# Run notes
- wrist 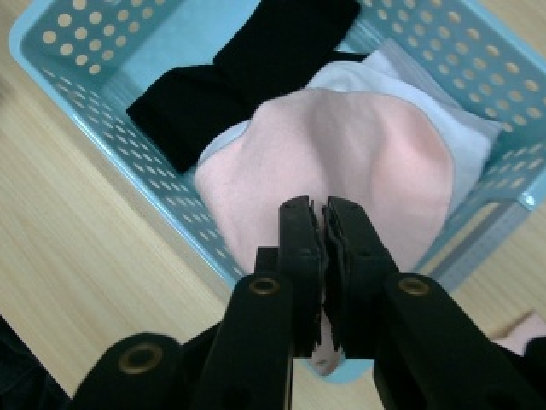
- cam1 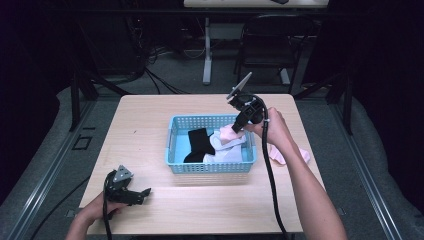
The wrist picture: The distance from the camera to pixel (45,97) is 0.322 m.
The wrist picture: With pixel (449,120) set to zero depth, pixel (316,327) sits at -0.176 m.
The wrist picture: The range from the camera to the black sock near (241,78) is 0.280 m.
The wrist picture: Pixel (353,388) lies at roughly 0.280 m from the camera.
